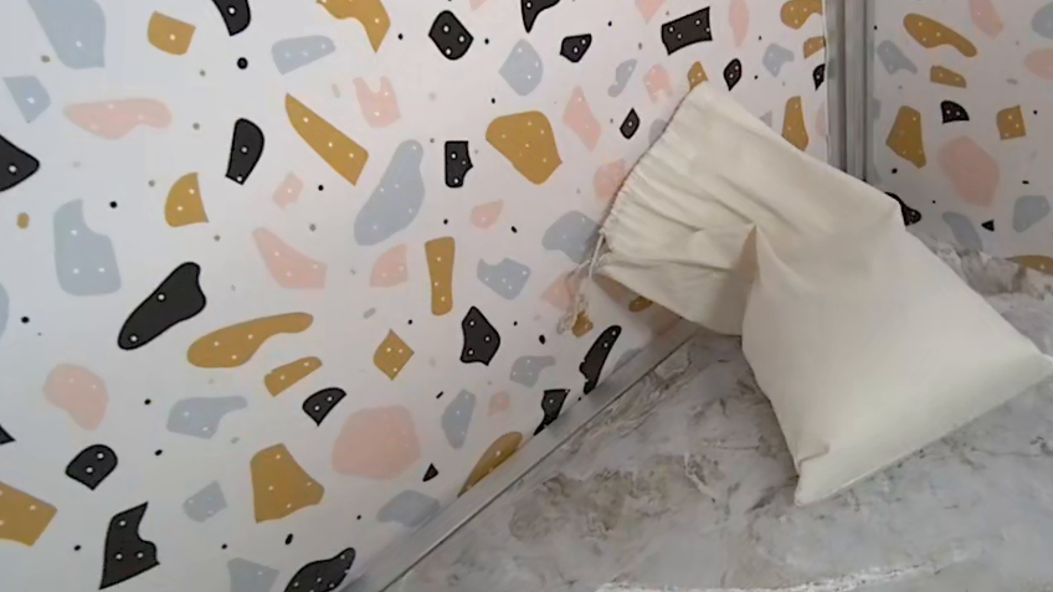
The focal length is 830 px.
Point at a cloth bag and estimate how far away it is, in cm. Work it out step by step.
Position in the image: (749, 236)
Opposite edges: (646, 154), (934, 440)
Apparent size = sqrt((934 - 646)^2 + (440 - 154)^2) = 406 px
True size: about 27.0 cm
Distance = focal length * true size / apparent size = 830 * 27.0 / 406 = 55.2 cm
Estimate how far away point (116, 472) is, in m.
0.420
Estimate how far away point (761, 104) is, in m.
0.703
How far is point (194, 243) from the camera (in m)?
0.415
